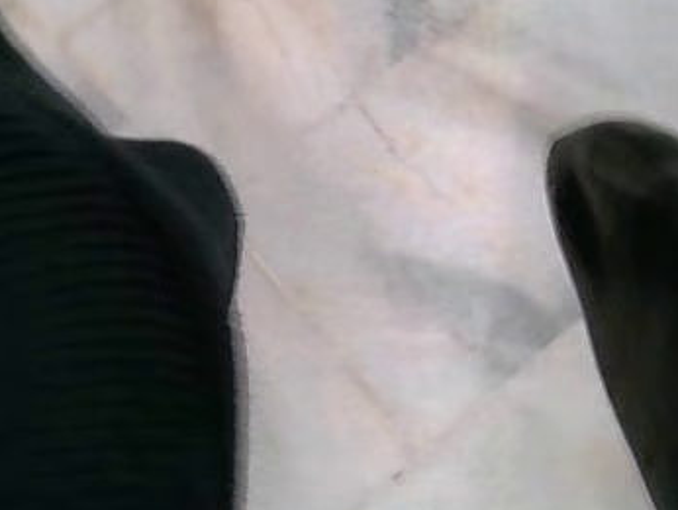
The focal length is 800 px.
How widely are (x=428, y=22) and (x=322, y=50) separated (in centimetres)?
12.2

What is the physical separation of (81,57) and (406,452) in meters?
0.54

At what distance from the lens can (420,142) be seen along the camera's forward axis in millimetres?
829

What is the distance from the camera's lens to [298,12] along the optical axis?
874 millimetres

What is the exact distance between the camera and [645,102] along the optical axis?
85.1cm

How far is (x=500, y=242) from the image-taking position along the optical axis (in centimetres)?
79.6

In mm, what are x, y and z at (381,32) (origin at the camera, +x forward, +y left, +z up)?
(868, -46, 245)

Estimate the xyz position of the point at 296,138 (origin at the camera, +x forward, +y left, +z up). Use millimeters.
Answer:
(829, 45, 122)

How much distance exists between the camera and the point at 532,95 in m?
0.85

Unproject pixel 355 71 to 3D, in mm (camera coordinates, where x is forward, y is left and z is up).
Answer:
(853, -18, 198)

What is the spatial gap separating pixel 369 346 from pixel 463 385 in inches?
3.65

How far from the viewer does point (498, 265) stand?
2.586 feet

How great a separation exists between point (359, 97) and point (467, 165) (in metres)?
0.14

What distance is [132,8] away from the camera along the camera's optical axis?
0.88 metres

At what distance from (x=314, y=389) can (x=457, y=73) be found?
1.210 ft

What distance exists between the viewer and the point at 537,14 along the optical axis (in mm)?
877

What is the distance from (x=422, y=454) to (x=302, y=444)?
0.352ft

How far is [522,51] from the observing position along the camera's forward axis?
0.86 metres
